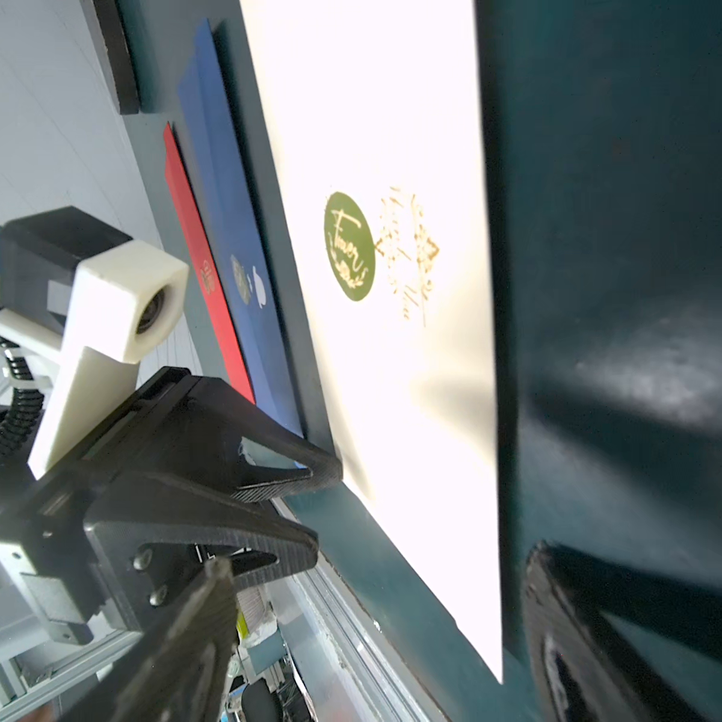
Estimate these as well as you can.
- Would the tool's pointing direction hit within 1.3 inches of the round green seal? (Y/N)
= N
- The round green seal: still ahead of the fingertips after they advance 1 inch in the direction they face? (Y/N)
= Y
